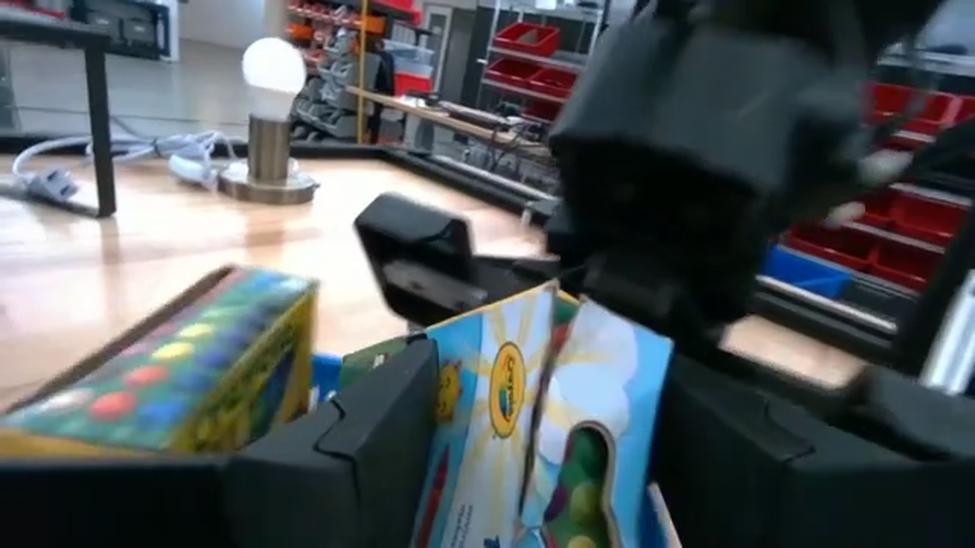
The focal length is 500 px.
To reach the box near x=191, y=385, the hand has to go left.
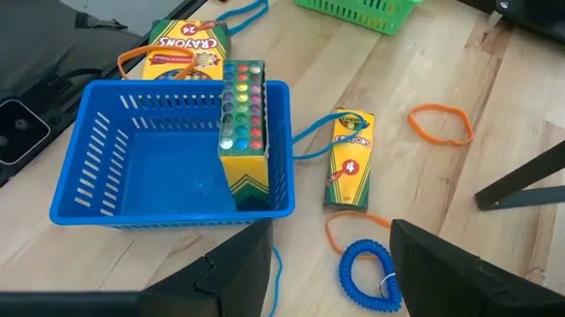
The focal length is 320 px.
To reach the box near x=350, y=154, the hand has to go right.
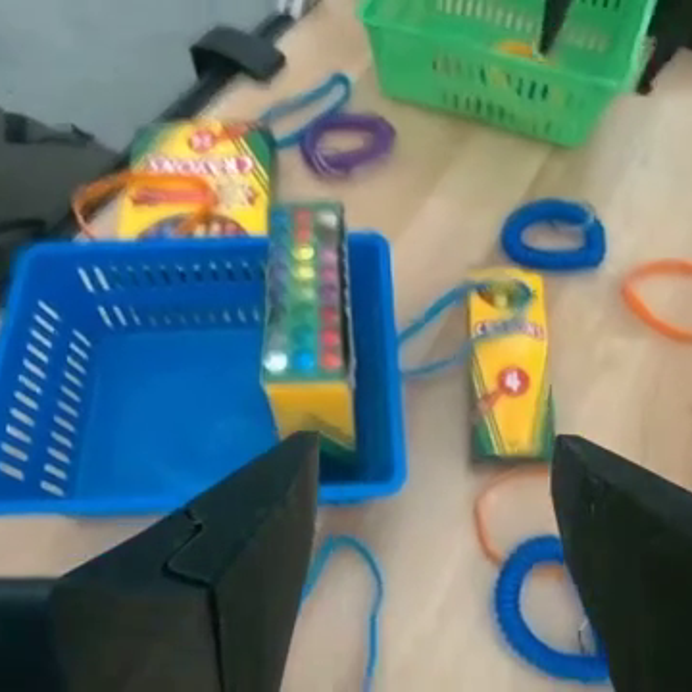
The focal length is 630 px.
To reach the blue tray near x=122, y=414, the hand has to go left.
